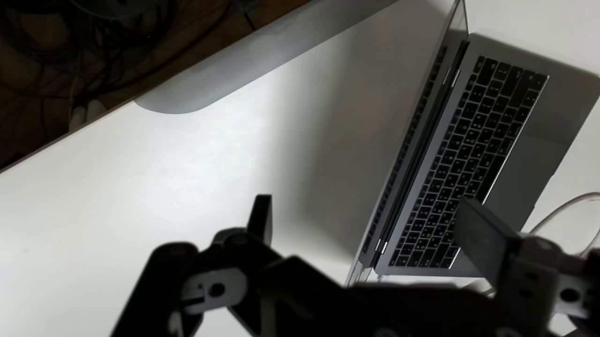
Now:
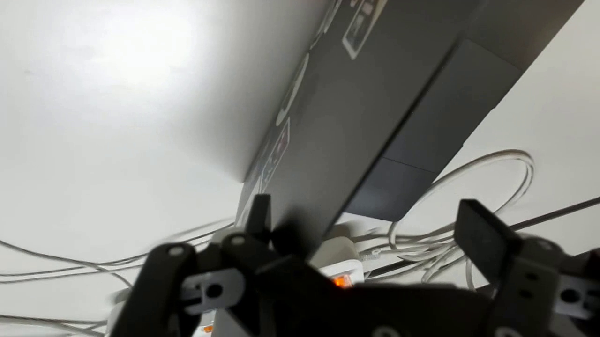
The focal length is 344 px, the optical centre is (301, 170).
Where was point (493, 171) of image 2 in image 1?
[583, 215]
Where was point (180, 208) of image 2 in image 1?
hidden
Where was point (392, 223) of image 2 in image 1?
hidden
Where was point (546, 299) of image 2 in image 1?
on the gripper
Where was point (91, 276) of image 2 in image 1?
out of view
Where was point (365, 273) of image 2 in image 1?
hidden
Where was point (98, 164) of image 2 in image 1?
hidden
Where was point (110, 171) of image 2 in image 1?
hidden
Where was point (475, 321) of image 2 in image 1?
on the gripper
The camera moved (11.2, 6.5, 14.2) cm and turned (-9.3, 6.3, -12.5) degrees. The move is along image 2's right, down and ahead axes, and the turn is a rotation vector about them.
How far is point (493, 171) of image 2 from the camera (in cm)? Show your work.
Match in image 1: (583, 215)
Lens distortion: small
Without the rotation = (583, 215) rotated by (9.3, -6.3, 12.5) degrees = (512, 208)
Parallax in y = 208 - 171 = 37 px
Pixels from centre = 208 - 170 = 38 px
Depth = (focal length * move down - pixels from centre * move ahead) / parallax = (344 * 6.5 - 38 * 14.2) / 37 = (2236 - 539.6) / 37 = 1696.4 / 37 = 45.8 cm
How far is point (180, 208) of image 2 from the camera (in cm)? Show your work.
Match in image 1: hidden, so can't triangulate
Estimated depth ~ 37.0 cm
